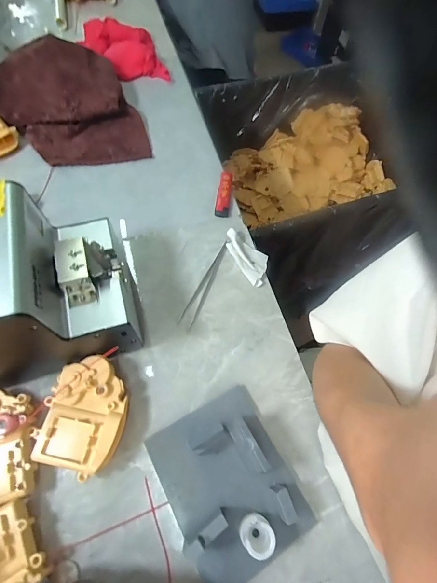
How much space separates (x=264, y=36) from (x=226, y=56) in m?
1.499

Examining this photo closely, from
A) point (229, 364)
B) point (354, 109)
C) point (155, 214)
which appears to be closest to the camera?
point (229, 364)

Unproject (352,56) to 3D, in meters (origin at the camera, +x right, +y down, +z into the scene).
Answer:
(0.710, -1.242, 1.601)

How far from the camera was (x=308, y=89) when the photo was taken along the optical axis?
76.8cm

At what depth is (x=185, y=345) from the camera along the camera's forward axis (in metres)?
0.345

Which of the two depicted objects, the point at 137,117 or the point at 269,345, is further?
the point at 137,117

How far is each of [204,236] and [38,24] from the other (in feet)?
1.934

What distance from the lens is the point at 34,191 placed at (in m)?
0.433

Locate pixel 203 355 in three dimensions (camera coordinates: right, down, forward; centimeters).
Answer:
(-1.7, 7.3, 34.3)

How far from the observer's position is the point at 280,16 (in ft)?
6.470

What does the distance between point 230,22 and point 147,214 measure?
66.2 centimetres

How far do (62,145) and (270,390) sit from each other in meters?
0.464

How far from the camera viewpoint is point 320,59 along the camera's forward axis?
184.4 cm

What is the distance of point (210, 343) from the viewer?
0.347m

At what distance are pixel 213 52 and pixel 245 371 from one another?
2.712ft

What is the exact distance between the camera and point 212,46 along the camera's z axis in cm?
76.4

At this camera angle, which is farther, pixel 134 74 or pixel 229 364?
pixel 134 74

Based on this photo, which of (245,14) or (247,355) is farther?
(245,14)

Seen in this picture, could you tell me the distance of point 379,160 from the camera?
78.8 centimetres

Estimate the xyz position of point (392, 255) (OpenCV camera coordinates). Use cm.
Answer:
(13.9, -2.9, 24.1)

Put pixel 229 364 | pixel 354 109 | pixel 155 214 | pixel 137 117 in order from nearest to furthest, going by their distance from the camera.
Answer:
pixel 229 364
pixel 155 214
pixel 137 117
pixel 354 109

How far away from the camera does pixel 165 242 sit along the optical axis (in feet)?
1.358

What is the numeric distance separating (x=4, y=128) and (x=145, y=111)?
0.710ft
